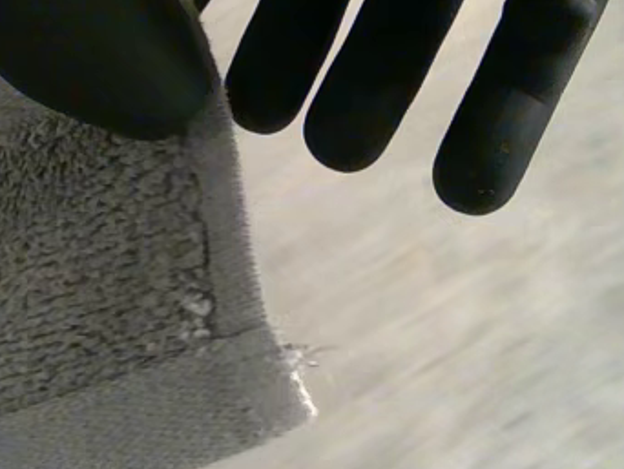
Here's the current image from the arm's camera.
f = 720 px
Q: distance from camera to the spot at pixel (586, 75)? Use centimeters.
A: 79.6
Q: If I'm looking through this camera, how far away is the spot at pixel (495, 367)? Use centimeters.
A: 71.8
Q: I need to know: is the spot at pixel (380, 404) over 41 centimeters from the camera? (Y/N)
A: Y
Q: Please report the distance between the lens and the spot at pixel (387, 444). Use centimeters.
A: 65.5
